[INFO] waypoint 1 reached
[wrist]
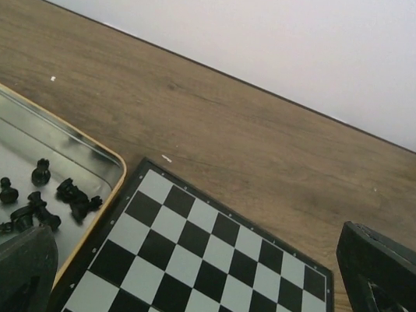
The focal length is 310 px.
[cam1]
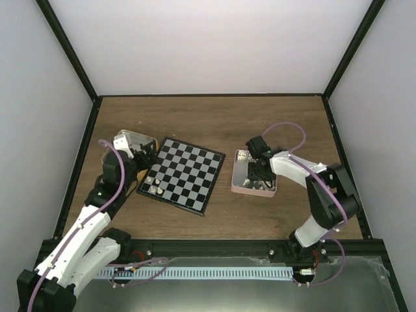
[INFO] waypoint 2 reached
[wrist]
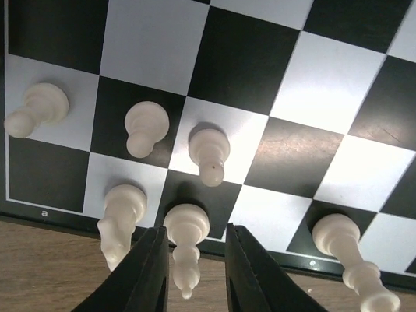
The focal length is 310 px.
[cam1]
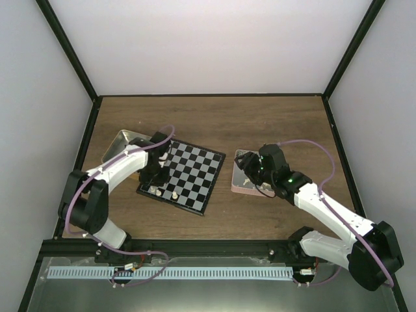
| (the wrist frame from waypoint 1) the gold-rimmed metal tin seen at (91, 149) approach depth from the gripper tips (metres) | 0.200 |
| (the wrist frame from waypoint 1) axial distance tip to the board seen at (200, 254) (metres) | 0.163 |
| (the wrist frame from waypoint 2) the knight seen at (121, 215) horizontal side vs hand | left |
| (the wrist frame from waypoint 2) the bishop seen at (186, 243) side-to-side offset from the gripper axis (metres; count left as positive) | 0.004 |
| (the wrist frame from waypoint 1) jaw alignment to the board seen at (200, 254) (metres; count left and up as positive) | (-0.005, -0.178) |
